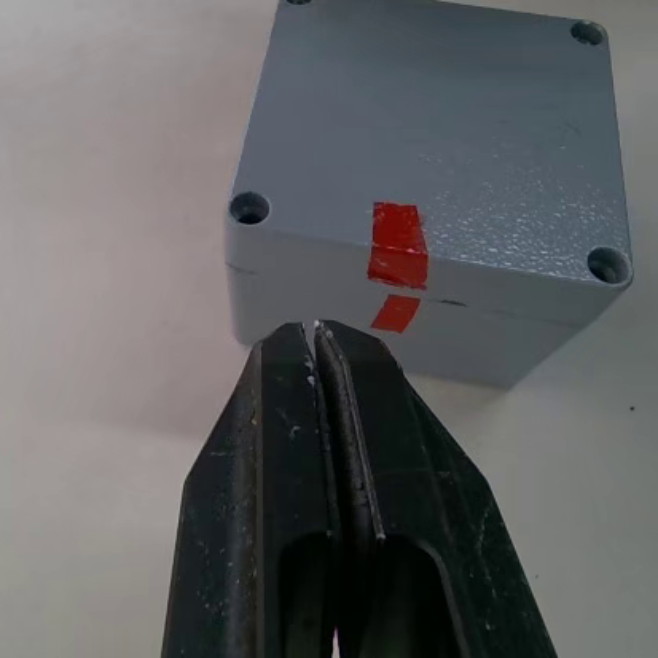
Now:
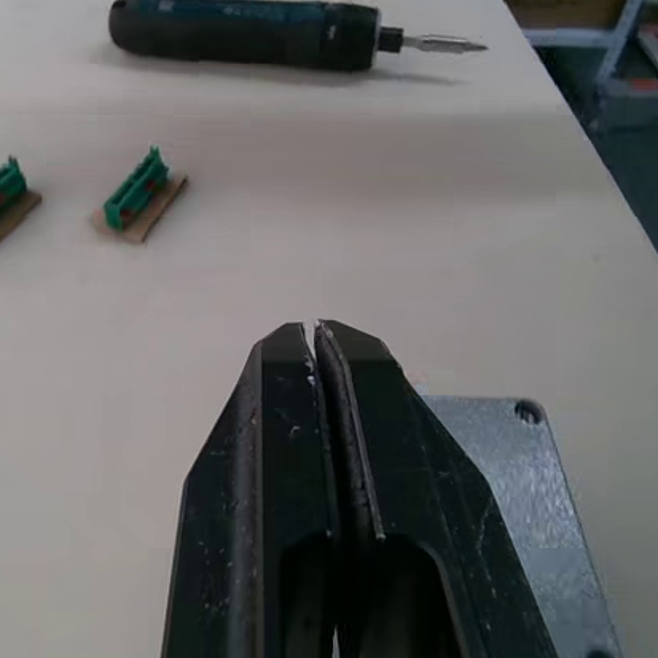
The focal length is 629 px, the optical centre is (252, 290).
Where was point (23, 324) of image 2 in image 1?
out of view
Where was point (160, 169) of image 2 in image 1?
out of view
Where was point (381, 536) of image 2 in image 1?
on the gripper
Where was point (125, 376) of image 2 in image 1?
[138, 29]
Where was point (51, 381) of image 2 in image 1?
[59, 26]
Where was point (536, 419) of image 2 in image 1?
[595, 39]
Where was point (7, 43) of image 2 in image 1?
out of view
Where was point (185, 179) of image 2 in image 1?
out of view
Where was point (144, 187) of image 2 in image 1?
out of view
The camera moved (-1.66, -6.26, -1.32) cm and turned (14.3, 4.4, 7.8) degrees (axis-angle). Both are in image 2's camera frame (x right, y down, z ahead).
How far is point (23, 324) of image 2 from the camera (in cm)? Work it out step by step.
Match in image 1: out of view, so can't triangulate
Estimated depth: about 26.8 cm
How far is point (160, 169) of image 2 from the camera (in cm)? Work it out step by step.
Match in image 1: out of view, so can't triangulate
Estimated depth: about 31.0 cm
